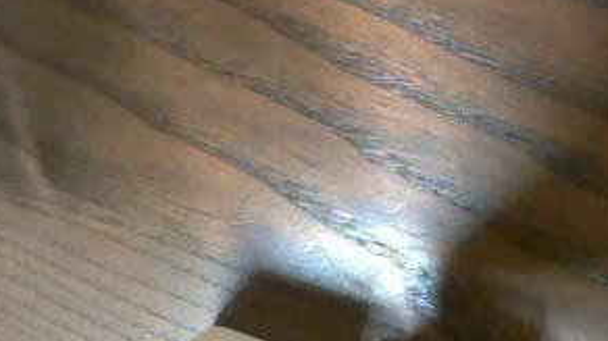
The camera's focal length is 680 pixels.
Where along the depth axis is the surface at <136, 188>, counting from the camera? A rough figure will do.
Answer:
Roughly 137 mm
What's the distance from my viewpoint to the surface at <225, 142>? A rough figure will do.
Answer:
Roughly 129 mm
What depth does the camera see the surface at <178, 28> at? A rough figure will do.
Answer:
Roughly 129 mm
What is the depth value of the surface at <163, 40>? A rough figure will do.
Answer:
Roughly 131 mm
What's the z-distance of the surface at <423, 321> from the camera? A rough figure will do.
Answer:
Roughly 119 mm
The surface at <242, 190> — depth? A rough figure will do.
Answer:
Roughly 129 mm
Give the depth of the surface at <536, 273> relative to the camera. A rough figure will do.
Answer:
Roughly 111 mm
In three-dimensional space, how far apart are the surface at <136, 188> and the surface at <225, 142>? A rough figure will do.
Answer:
Roughly 22 mm
